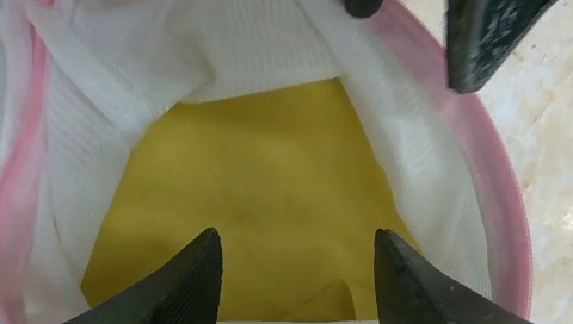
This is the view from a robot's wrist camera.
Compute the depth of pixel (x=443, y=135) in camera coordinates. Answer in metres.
0.167
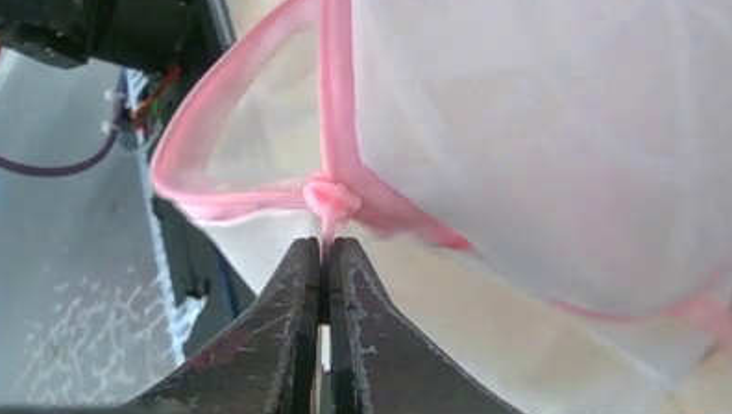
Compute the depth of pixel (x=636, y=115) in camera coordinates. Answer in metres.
0.167
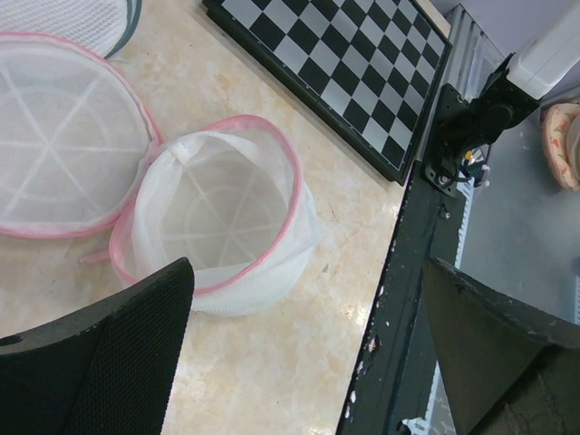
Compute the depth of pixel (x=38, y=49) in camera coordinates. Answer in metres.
0.290
